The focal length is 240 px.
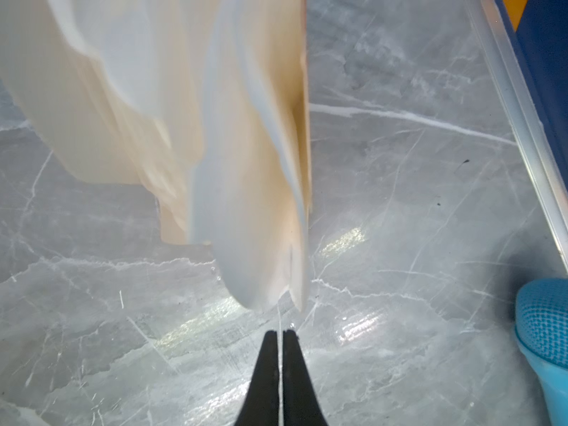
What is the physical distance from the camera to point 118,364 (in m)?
0.169

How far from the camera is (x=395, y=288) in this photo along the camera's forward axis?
166mm

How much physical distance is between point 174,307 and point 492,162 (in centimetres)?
23.1

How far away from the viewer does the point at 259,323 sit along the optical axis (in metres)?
0.167

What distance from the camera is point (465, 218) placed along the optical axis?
6.32 inches

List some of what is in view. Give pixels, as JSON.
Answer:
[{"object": "filter papers", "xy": [247, 185]}]

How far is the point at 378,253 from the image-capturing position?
0.533ft

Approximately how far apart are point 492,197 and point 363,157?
3.60 inches

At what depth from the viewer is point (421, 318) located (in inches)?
6.64

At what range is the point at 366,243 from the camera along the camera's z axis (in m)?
0.161

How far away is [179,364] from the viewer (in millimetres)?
170

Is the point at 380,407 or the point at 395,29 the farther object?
the point at 380,407

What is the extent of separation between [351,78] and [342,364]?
0.180 m

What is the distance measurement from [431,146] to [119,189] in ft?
0.669

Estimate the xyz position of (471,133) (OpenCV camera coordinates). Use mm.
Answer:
(122, -49, 154)

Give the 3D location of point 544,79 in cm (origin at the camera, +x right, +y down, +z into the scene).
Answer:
(20.7, -9.9, 18.6)

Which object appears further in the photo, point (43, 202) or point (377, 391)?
point (377, 391)

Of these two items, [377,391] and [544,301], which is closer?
[544,301]
